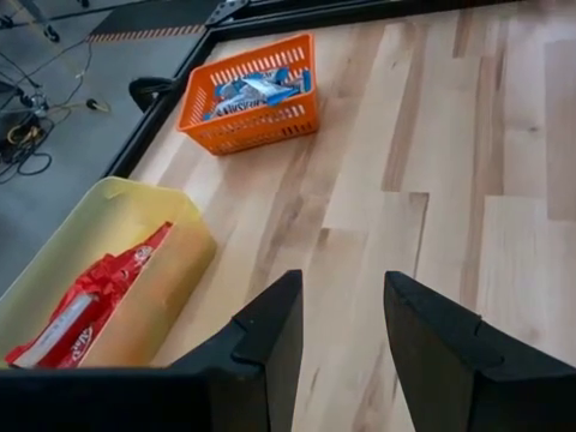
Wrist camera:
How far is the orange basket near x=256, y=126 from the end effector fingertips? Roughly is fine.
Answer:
32 centimeters
